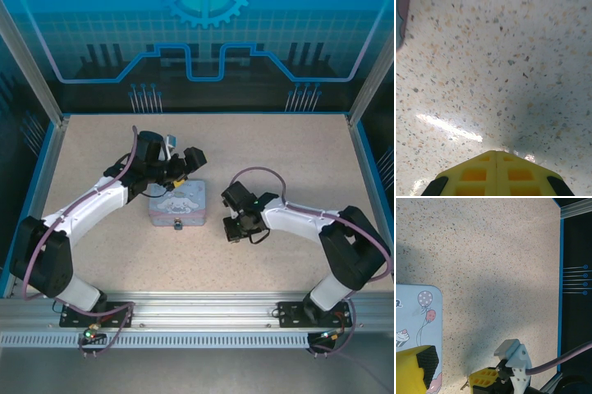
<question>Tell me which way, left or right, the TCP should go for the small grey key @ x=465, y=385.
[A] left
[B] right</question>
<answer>A</answer>
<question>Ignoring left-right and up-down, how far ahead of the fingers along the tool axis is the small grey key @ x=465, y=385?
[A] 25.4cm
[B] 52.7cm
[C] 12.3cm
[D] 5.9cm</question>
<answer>C</answer>
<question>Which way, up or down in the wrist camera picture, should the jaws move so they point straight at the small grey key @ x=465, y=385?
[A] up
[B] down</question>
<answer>B</answer>
